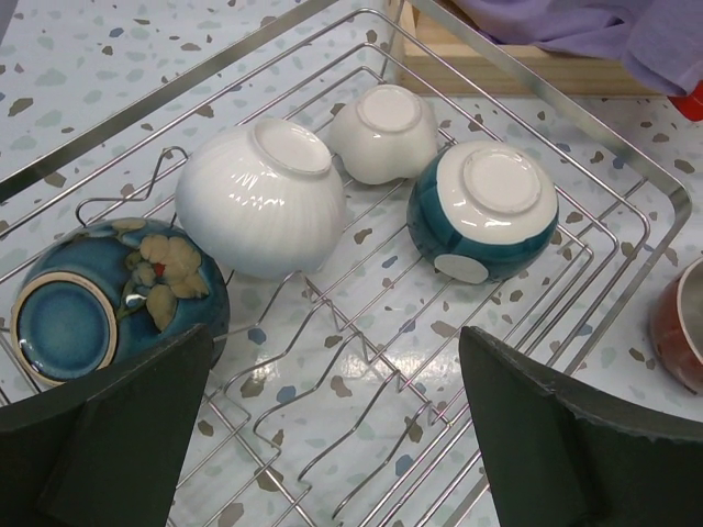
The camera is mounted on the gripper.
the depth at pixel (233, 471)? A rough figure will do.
Depth: 30 cm.
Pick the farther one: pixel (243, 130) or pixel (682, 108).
Looks like pixel (682, 108).
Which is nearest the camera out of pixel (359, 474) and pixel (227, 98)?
Pixel (359, 474) sits closer.
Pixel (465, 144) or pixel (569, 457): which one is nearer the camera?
That would be pixel (569, 457).
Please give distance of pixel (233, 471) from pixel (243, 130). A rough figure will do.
~23 cm
